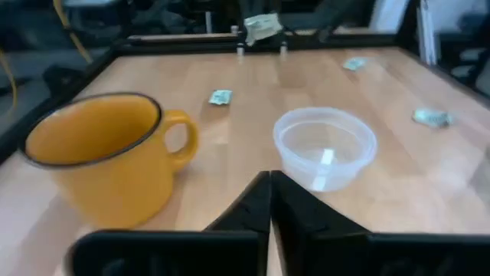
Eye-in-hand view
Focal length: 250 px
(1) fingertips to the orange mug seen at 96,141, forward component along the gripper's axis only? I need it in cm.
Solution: 14.9 cm
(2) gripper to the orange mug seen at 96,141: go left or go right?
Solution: Left
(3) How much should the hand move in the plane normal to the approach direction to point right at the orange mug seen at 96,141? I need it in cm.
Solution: Left 17.2 cm and down 3.5 cm
